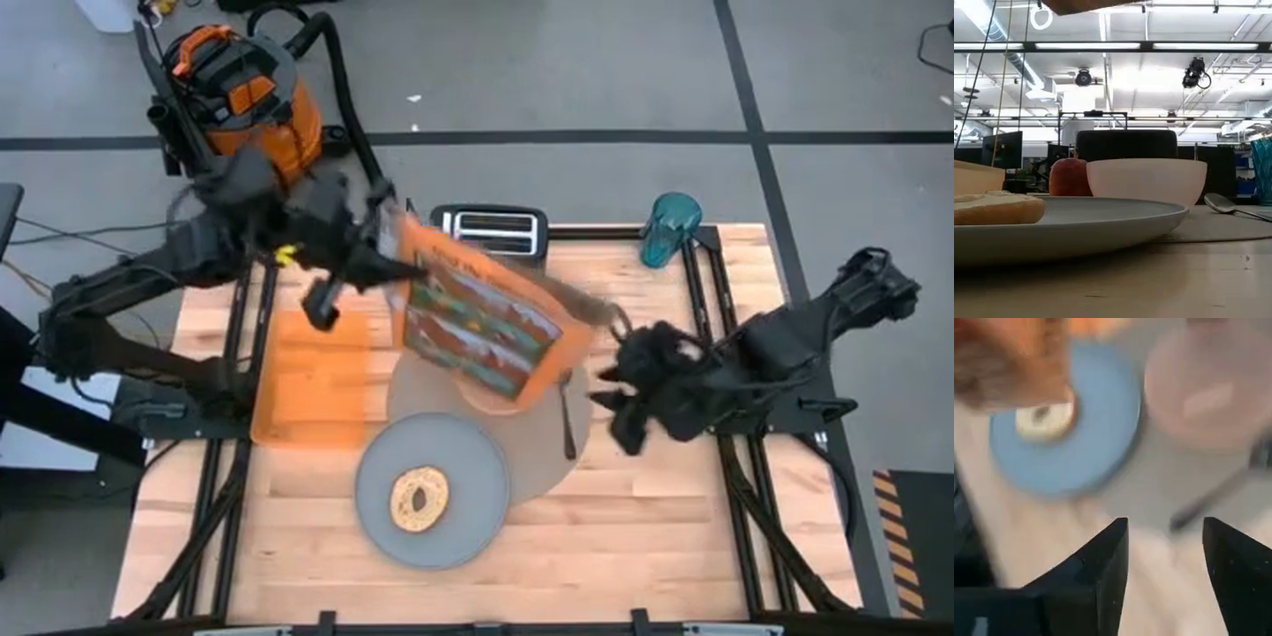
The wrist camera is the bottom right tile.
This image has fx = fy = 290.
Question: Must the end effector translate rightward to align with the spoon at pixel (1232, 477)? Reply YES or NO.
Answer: YES.

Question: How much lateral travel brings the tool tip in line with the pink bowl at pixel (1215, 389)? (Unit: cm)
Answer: 9 cm right.

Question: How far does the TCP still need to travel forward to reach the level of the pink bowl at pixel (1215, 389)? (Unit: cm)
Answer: About 30 cm.

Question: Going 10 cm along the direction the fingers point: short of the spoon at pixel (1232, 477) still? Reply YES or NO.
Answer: YES.

